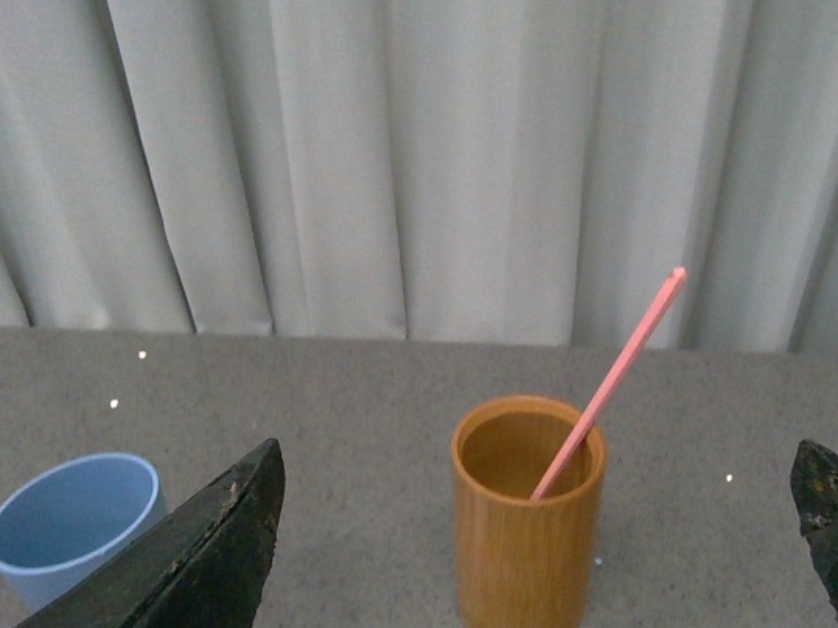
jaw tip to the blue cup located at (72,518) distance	35.5 cm
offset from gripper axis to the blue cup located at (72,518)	23.7 cm to the left, 20.4 cm down
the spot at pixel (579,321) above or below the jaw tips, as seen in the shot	above
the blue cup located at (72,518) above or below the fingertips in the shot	below
